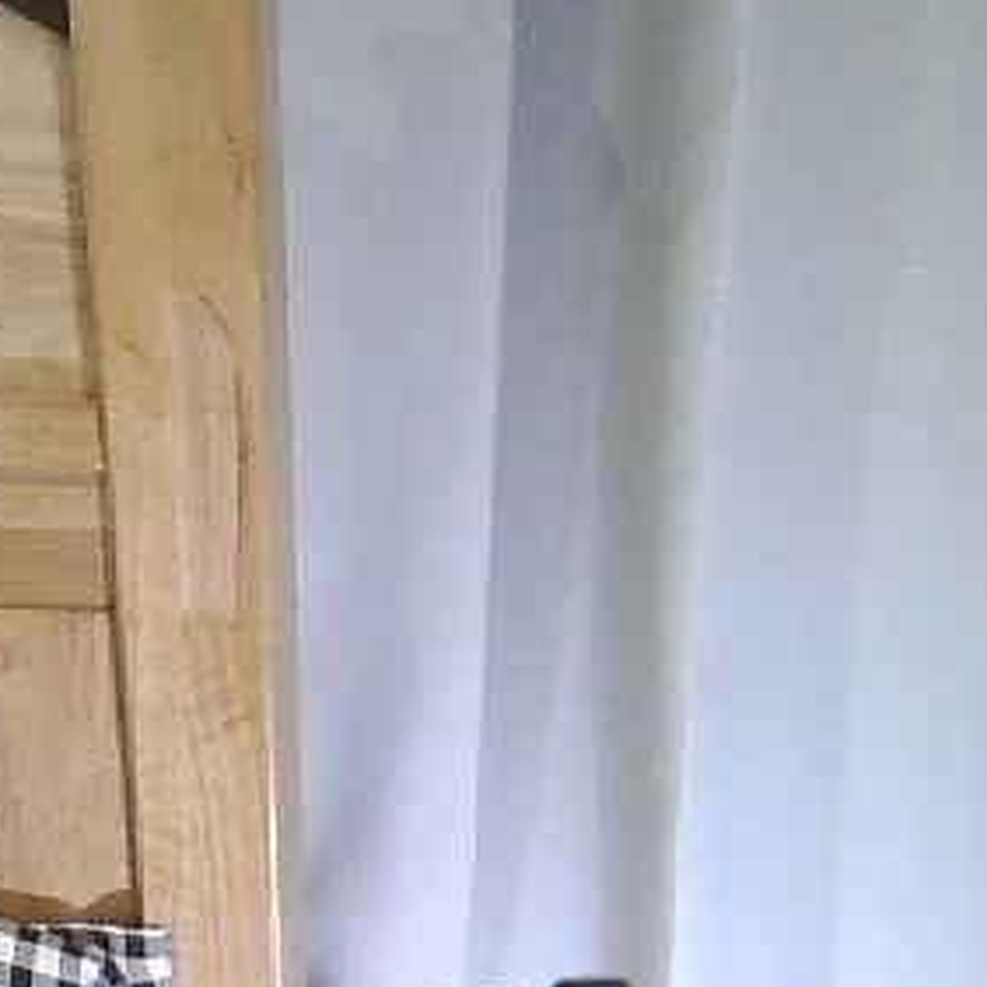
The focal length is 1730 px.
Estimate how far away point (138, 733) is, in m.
0.706
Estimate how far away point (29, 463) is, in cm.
66.8
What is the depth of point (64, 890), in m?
0.750
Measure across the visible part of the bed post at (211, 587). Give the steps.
Actual size ≈ 6.8 cm
Edge pixels: (112, 594), (287, 583)
Size in the image = √((287 - 112)² + (594 - 583)²) = 175 px
